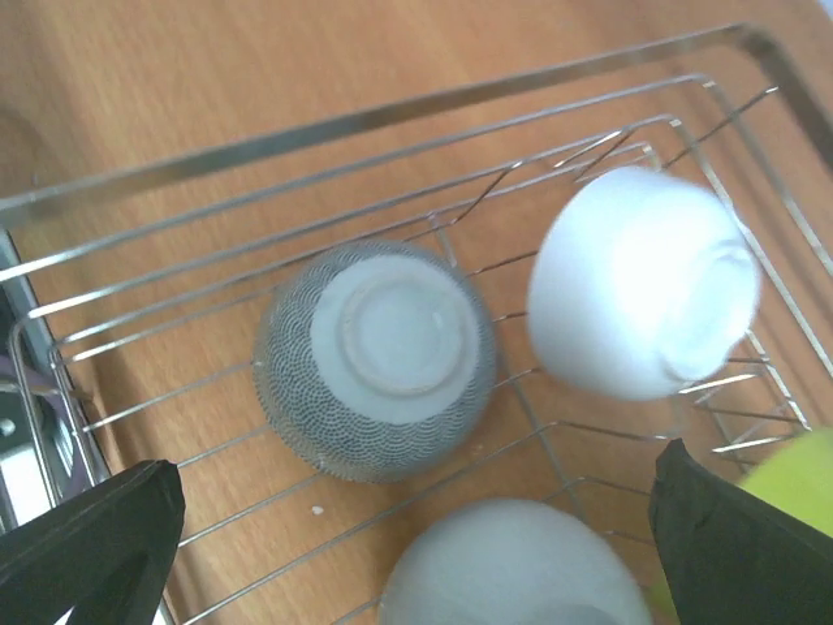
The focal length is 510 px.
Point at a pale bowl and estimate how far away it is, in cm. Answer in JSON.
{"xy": [514, 567], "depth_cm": 19.0}
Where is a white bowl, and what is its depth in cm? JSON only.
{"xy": [638, 280], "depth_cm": 19.6}
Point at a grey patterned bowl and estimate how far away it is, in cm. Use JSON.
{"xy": [378, 358], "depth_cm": 19.7}
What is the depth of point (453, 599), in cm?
18.6
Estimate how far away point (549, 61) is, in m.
0.38
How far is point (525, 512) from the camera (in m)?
0.22
